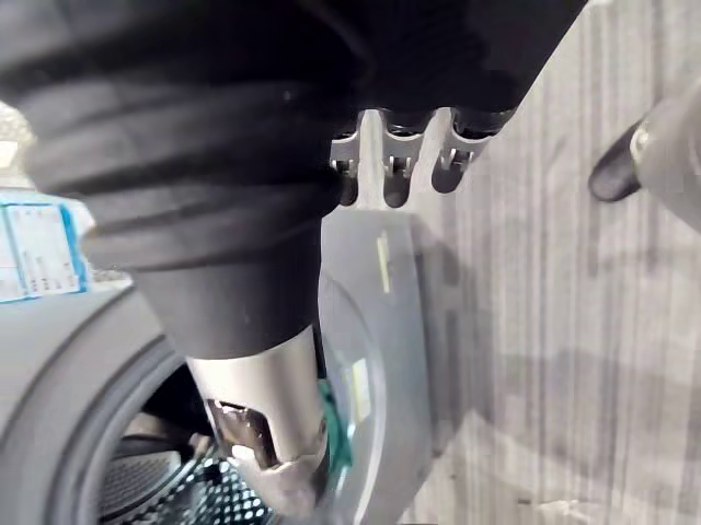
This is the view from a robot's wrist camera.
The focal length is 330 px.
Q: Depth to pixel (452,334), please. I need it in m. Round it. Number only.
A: 0.66
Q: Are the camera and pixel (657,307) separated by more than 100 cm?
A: no
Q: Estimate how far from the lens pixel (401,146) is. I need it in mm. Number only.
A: 148
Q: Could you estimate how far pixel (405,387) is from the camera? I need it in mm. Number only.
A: 606
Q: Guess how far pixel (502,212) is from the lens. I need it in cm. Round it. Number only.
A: 57
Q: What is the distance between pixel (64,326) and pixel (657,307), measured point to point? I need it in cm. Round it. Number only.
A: 69
